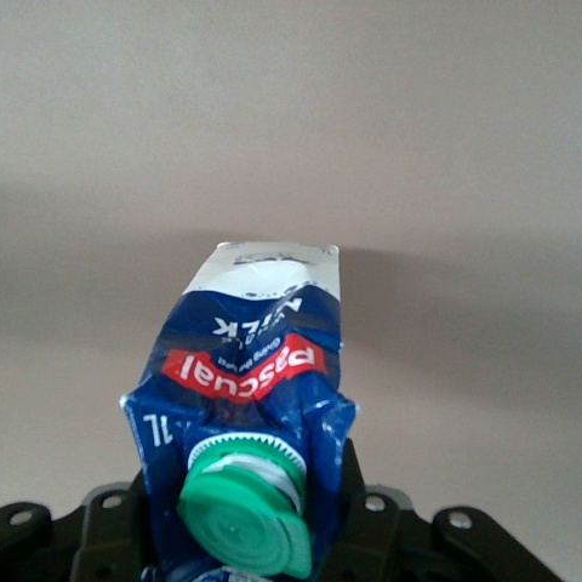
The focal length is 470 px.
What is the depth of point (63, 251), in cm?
43.2
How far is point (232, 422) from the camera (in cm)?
12.2
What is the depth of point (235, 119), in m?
0.375
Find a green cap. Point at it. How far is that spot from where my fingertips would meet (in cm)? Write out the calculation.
Where the fingertips would meet: at (259, 463), depth ≈ 16.4 cm
Green cap: at (243, 496), depth ≈ 10.8 cm
Forward = object depth - fingertip depth = 10.8 - 16.4 = -5.6 cm
Right of the fingertips ≈ 0.0 cm
Down from the fingertips ≈ -1.3 cm
Straight-line distance = √(forward² + right² + down²) = √((-5.6)² + 0.0² + (-1.3)²) = 5.7 cm
